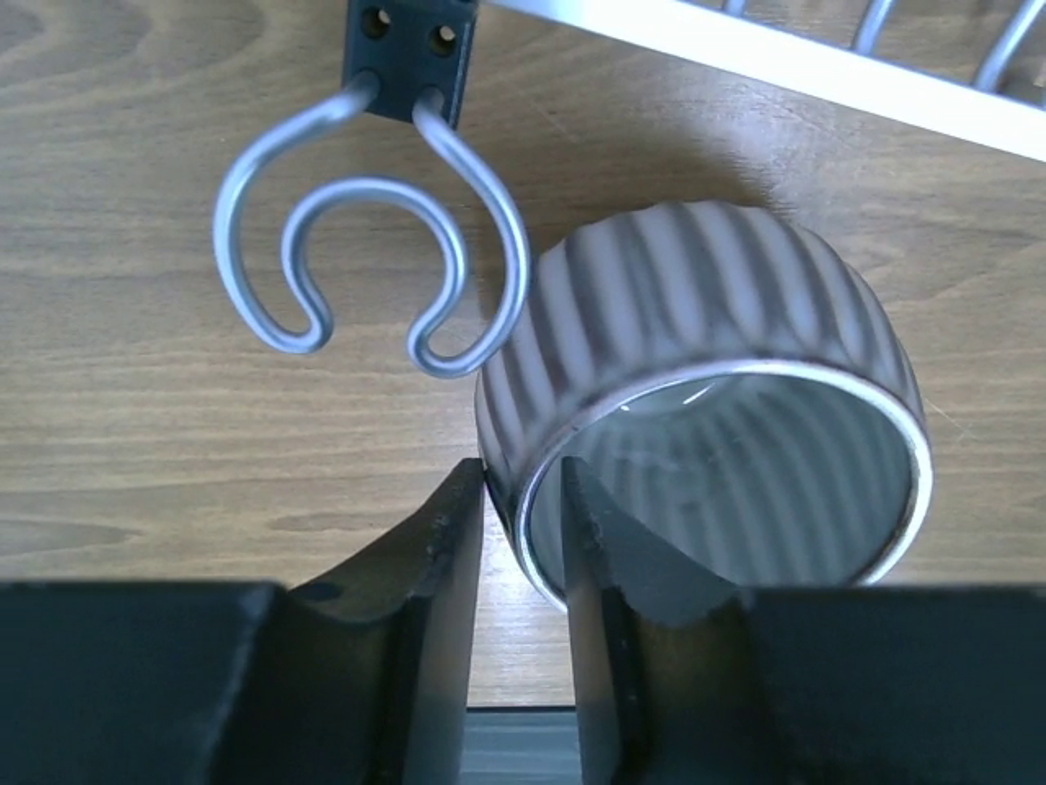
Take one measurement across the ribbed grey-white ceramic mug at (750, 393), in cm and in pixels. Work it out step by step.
Actual size ≈ 8.9 cm
Edges: (475, 412), (915, 383)
Size in the image = √((915 - 475)² + (412 - 383)²) = 441 px
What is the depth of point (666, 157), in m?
0.16
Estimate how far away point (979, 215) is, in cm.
17.1
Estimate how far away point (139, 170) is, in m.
0.16
